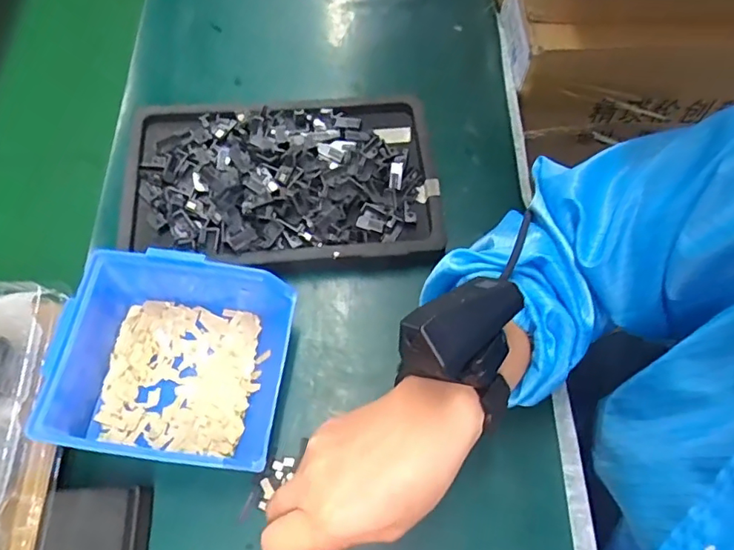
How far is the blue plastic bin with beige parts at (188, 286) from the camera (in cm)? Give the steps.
Opposite edges: (52, 338), (280, 382)
Actual span ≈ 15.2 cm
Span in pixels = √((280 - 52)² + (382 - 338)²) = 232 px
Focal length ≈ 540 px
Depth = focal length · actual span / span in pixels = 540 · 15.2 / 232 = 35.4 cm
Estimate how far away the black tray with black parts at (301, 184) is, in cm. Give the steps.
Opposite edges: (123, 192), (439, 180)
Actual span ≈ 25.4 cm
Span in pixels = √((439 - 123)² + (192 - 180)²) = 316 px
Depth = focal length · actual span / span in pixels = 540 · 25.4 / 316 = 43.4 cm
